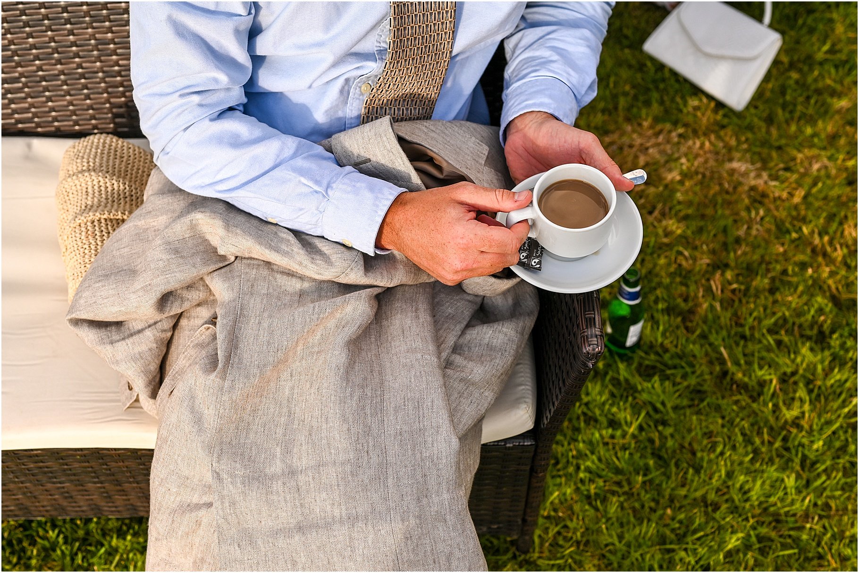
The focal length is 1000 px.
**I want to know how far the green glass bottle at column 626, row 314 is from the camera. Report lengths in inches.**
Approximately 62.8 in.

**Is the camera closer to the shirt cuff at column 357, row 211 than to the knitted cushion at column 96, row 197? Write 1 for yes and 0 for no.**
1

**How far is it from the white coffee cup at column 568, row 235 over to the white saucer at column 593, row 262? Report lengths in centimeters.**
Approximately 9.3 cm.

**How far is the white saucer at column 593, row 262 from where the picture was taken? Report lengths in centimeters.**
Approximately 110.5 cm.

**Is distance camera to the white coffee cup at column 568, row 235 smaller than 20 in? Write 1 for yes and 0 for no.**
0

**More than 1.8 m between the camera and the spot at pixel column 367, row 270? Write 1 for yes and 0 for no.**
0

